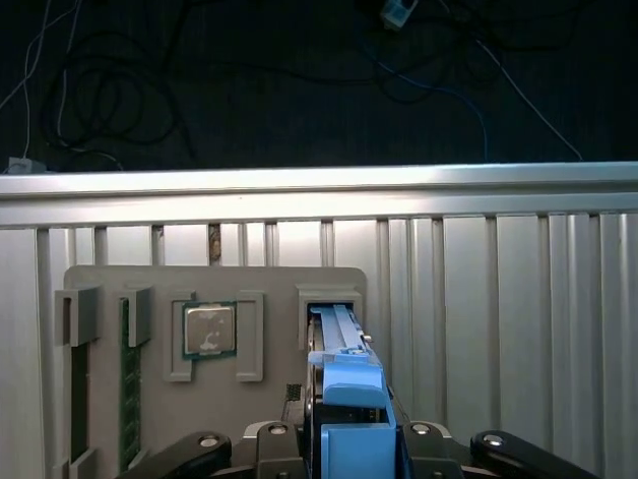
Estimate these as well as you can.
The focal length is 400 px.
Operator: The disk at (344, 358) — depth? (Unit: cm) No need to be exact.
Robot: 13 centimeters
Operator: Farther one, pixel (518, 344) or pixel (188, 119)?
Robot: Pixel (188, 119)
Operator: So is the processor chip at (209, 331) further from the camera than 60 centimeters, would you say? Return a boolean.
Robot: False
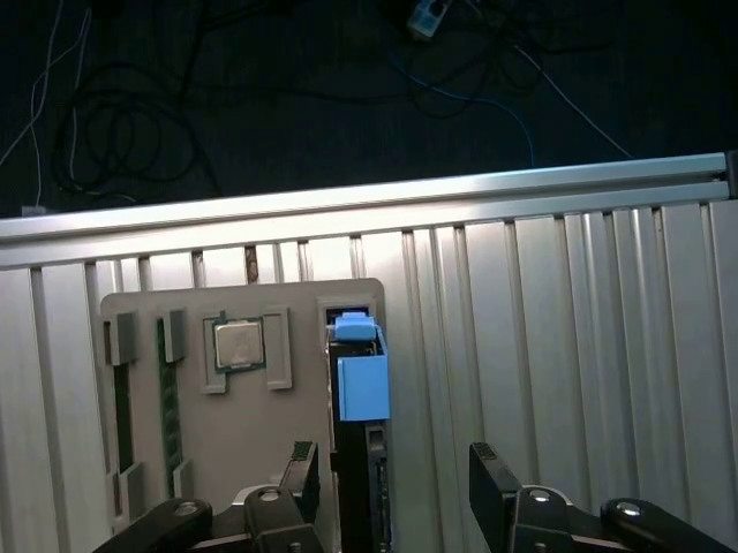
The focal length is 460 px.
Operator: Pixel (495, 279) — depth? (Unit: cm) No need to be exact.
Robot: 35 centimeters
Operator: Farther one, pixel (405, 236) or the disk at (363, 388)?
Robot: Pixel (405, 236)
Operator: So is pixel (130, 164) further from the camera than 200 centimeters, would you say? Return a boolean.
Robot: False
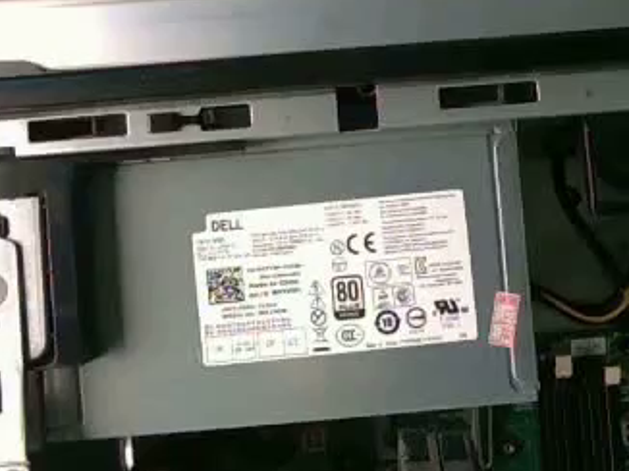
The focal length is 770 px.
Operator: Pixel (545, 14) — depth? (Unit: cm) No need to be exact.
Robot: 36 centimeters
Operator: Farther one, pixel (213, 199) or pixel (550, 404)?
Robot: Pixel (550, 404)
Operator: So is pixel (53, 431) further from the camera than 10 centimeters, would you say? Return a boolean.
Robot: True
